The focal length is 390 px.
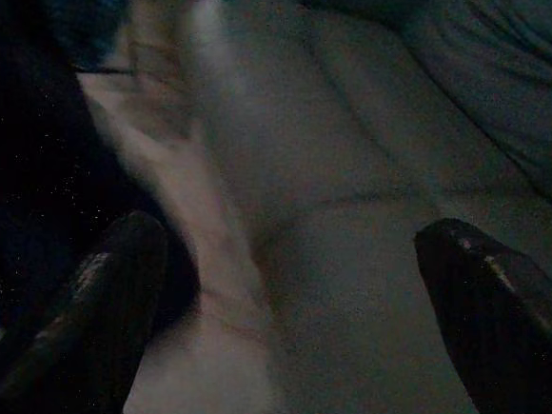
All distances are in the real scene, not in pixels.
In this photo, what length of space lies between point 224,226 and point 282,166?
43.7 cm

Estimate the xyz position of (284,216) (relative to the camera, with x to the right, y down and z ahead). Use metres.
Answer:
(0.010, 0.011, 0.471)

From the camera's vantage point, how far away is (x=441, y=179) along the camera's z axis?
0.56 m

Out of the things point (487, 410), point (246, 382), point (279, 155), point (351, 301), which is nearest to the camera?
point (487, 410)

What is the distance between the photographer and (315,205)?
1.521 feet

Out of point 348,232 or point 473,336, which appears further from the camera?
point 348,232

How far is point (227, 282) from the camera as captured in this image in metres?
0.82

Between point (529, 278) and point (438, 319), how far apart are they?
0.087 ft

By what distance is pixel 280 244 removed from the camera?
465 millimetres

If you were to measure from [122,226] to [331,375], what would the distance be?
36.1cm

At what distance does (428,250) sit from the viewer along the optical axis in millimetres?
93

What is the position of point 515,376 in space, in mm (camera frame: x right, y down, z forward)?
(40, 28, 64)

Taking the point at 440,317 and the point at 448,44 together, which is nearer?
the point at 440,317

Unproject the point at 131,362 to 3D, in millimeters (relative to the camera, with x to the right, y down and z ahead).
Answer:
(-29, 31, 75)

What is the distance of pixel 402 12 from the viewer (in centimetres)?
86.7

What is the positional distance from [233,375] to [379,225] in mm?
432

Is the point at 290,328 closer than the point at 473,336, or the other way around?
the point at 473,336

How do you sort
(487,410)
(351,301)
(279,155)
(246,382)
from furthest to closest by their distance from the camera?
(246,382) → (279,155) → (351,301) → (487,410)

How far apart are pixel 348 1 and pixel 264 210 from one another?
23.46 inches

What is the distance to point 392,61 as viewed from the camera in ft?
2.48

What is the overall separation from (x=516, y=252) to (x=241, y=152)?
484 mm

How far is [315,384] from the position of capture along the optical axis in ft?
1.33

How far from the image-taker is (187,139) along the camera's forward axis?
1.05 meters
